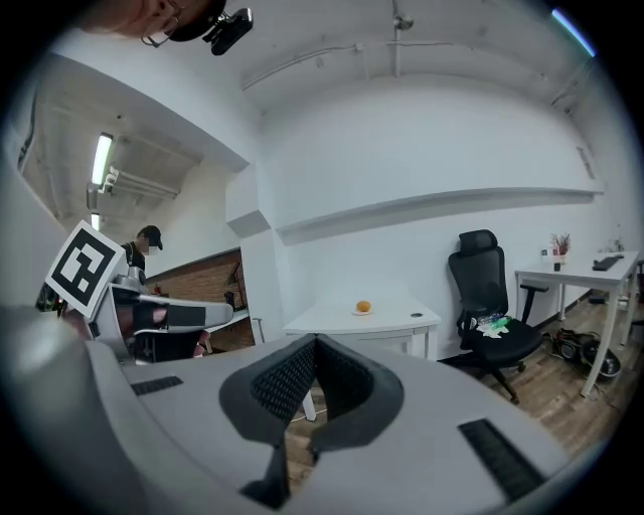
Question: Measure how much further back the point at (x=248, y=161) is relative to the food at pixel (x=363, y=306). Answer in a sentence.
Answer: The point at (x=248, y=161) sits deeper in the scene than the food at pixel (x=363, y=306), by 12.4 inches.

Question: Which of the point at (x=322, y=292) and the table at pixel (x=367, y=325) is at the greater distance from the camera? Answer in a sentence.
Answer: In terms of distance to the camera, between the point at (x=322, y=292) and the table at pixel (x=367, y=325) the larger belongs to the point at (x=322, y=292).

Question: Guess how far the point at (x=349, y=332) is from the lens. Answer in a sentence.
Answer: From the look of it, the point at (x=349, y=332) is 26.2 inches from the camera.

Question: how far apart the point at (x=264, y=149) and the food at pixel (x=363, y=306)
Answer in a sentence.
Answer: The straight-line distance between the point at (x=264, y=149) and the food at pixel (x=363, y=306) is 69.8 inches.

